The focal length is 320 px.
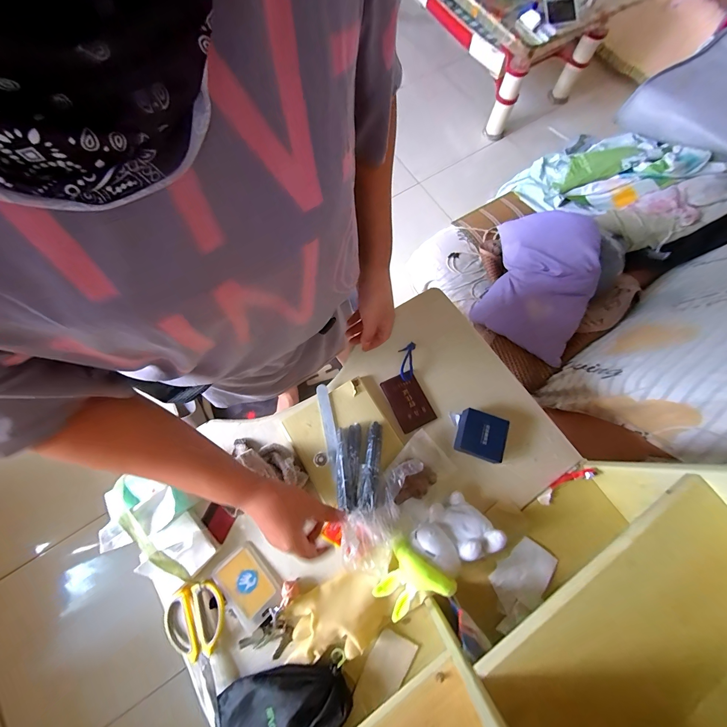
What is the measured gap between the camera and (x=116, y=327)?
19.2cm

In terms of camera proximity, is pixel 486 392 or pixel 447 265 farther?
pixel 447 265

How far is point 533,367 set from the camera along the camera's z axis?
0.955 metres

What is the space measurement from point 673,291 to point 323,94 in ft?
3.995

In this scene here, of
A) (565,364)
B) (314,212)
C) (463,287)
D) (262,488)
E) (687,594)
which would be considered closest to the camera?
(314,212)

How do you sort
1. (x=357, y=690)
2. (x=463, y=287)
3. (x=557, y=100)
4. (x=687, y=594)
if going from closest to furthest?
(x=687, y=594) < (x=357, y=690) < (x=463, y=287) < (x=557, y=100)

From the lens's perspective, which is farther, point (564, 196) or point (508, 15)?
point (508, 15)

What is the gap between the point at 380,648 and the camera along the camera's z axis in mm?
512

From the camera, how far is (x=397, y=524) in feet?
1.607

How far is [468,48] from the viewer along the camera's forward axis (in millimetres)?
1784

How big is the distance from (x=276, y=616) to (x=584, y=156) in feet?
5.479

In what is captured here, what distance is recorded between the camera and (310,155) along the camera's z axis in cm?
19.4

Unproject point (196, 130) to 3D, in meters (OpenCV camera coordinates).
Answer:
(-0.077, -0.108, 0.147)

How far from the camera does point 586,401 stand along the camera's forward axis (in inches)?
32.11

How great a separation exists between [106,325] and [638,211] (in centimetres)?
145.4

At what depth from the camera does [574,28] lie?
1.487 meters

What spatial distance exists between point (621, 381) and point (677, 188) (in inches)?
30.56

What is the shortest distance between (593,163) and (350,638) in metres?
1.586

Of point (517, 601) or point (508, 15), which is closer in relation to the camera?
point (517, 601)

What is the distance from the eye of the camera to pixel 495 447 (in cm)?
55.1

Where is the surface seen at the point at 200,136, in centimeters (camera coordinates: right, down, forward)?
(-7.7, -10.7, 14.9)

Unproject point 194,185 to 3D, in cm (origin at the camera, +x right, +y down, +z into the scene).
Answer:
(-8.8, -9.3, 16.6)

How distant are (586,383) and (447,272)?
1.838 feet
